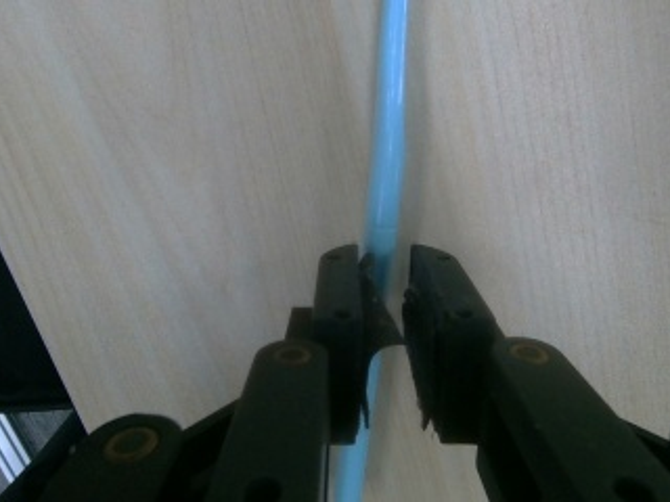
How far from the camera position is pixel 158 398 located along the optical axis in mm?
157

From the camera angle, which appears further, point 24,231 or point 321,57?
point 24,231

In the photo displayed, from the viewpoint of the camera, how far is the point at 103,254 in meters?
0.143

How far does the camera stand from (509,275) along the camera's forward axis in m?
0.129

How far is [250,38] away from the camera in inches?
4.66

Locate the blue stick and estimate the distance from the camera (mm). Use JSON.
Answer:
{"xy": [386, 157], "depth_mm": 122}

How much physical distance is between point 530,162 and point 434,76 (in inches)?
1.35

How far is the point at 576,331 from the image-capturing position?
0.437 feet

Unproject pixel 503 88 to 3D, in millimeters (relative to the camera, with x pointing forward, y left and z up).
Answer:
(116, -43, 42)

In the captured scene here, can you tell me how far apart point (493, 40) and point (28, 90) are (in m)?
0.128

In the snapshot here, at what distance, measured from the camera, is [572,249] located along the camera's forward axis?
0.126m

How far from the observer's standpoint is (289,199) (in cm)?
13.1

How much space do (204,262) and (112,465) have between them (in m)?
0.089

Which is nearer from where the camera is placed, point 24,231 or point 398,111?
point 398,111

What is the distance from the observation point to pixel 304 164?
0.127 metres

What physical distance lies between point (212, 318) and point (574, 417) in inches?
4.42

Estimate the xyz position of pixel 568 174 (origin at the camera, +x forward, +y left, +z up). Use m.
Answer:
(0.120, -0.063, 0.021)
